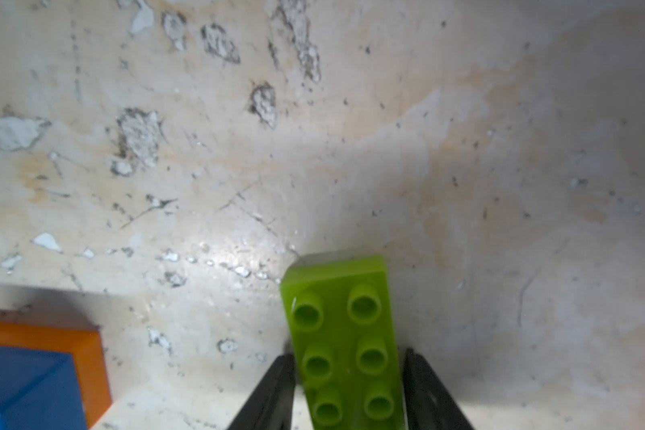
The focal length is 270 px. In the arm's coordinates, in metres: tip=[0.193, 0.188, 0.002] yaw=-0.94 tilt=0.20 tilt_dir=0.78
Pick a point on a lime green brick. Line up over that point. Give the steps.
Lime green brick: pixel (340, 315)
Where the gripper would land: (341, 371)
Gap right in the image ~ 0.000 m
Gap up in the image ~ 0.029 m
Image right, in the arm's axes = (cos(yaw), sin(yaw)) = (cos(-0.94), sin(-0.94)) = (0.590, -0.808)
Image up, in the arm's axes = (-sin(yaw), cos(yaw)) = (0.808, 0.590)
Move = gap right * image right + gap up * image up = 0.000 * (0.590, -0.808) + 0.029 * (0.808, 0.590) = (0.023, 0.017) m
Goal = tip + move = (0.193, 0.188) + (0.023, 0.017) = (0.216, 0.205) m
Length of the move = sqrt(0.023**2 + 0.017**2) = 0.029 m
Already lined up (within 0.02 m)? 0.029 >= 0.02, so no
